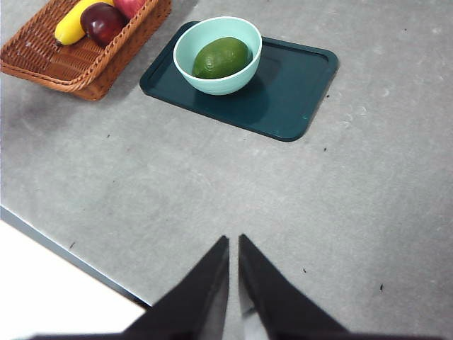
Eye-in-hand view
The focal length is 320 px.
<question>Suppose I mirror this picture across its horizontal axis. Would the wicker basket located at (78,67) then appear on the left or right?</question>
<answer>left</answer>
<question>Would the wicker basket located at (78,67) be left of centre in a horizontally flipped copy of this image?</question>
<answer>no</answer>
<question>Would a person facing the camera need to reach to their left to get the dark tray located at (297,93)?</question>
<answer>yes</answer>
